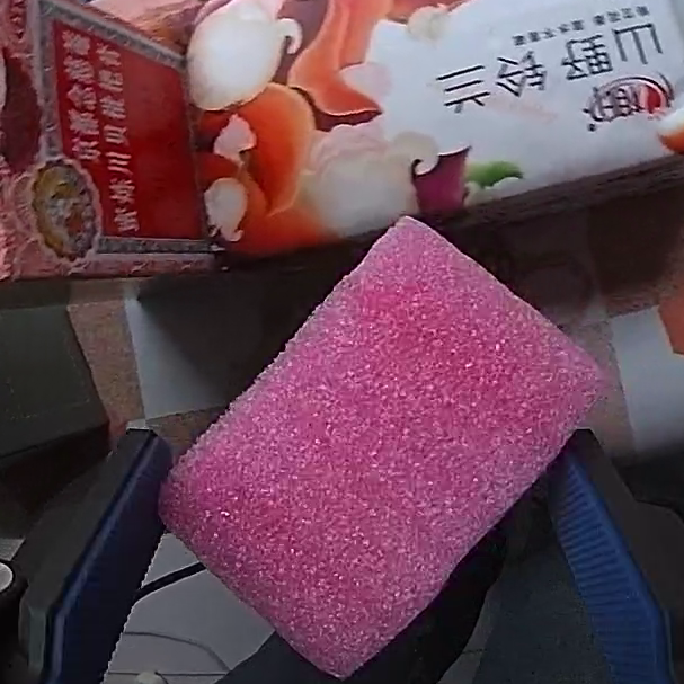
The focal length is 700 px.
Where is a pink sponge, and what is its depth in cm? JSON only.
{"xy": [423, 397], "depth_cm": 10.9}
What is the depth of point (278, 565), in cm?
10.5
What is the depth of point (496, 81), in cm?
18.3
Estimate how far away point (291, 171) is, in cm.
20.2
